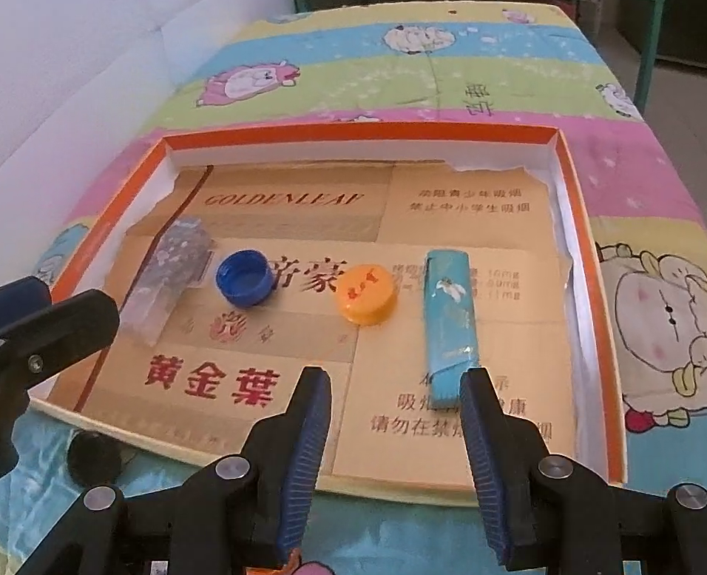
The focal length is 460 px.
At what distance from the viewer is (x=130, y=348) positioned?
0.24 metres

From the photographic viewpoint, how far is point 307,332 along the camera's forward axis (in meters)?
0.23

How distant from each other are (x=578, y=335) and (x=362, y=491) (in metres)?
0.12

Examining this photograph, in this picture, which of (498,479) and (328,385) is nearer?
(498,479)

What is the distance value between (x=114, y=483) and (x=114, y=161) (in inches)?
12.74

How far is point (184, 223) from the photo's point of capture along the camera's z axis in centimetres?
26.1

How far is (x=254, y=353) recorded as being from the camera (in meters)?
0.22

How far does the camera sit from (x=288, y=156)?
1.057 ft

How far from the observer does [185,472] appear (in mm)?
187

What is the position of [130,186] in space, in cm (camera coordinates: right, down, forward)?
(-16.4, -7.0, 29.9)

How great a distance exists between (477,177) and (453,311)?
121 mm

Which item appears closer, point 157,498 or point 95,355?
point 157,498

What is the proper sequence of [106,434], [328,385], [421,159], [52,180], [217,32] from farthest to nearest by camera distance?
1. [217,32]
2. [52,180]
3. [421,159]
4. [106,434]
5. [328,385]

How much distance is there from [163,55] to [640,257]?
1.750 ft

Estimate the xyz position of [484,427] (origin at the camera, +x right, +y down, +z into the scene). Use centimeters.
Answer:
(2.7, 3.0, 9.2)

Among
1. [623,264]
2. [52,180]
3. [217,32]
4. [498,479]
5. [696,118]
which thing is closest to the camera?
[498,479]

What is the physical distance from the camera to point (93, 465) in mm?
184

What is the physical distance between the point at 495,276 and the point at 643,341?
0.09m

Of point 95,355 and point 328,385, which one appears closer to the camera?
point 328,385

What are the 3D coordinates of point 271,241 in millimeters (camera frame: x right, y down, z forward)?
(-49, -27, 269)

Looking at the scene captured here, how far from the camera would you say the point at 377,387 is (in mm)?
202

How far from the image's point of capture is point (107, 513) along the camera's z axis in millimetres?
66

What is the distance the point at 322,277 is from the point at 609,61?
189.6 cm
